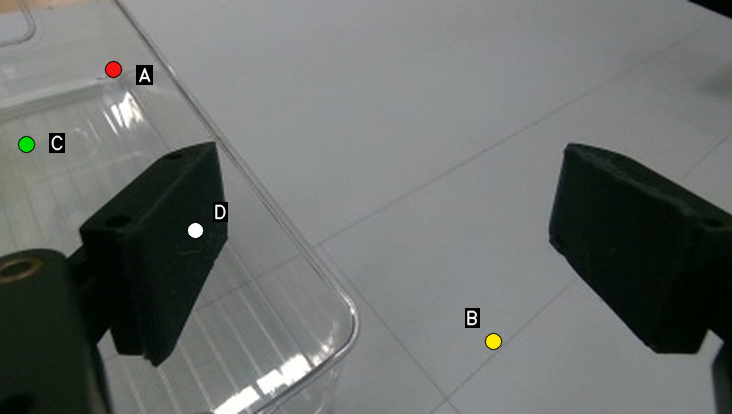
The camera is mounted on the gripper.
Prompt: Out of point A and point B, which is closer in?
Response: Point B.

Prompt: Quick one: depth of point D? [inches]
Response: Approximately 3.3 inches.

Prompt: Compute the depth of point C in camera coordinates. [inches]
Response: Approximately 8.8 inches.

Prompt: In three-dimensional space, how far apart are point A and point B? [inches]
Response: Approximately 11.2 inches.

